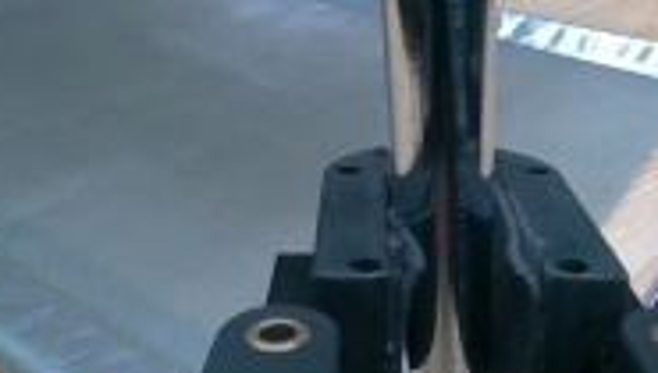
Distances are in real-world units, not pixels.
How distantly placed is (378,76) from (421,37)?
25.5 cm

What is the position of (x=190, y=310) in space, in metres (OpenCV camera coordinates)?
(-0.040, 0.036, 0.226)

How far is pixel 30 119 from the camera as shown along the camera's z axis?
32.5 cm

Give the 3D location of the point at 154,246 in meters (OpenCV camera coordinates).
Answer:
(-0.056, 0.019, 0.252)

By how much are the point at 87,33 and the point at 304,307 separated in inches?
13.71

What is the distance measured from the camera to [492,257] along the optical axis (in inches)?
3.61

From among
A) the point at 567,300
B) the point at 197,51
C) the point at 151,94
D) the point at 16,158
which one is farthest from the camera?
the point at 197,51

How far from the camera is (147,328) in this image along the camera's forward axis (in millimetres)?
222

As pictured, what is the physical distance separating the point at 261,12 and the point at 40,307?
0.722ft

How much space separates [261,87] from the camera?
1.101 ft

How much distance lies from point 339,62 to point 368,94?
3.4 centimetres

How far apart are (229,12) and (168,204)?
0.168 m

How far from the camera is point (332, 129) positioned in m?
0.303

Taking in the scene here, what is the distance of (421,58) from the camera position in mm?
85

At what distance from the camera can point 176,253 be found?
248 mm

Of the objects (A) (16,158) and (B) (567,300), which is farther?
(A) (16,158)

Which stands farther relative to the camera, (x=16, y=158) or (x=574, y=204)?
(x=16, y=158)

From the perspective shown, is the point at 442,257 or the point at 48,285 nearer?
the point at 442,257

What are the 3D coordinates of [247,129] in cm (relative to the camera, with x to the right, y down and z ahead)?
(-3.2, -2.3, 30.7)

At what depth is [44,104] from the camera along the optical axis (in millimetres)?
336

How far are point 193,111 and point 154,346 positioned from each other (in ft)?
0.427

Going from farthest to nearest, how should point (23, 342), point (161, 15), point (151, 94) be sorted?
point (161, 15) > point (151, 94) > point (23, 342)

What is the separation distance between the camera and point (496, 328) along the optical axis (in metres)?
0.090
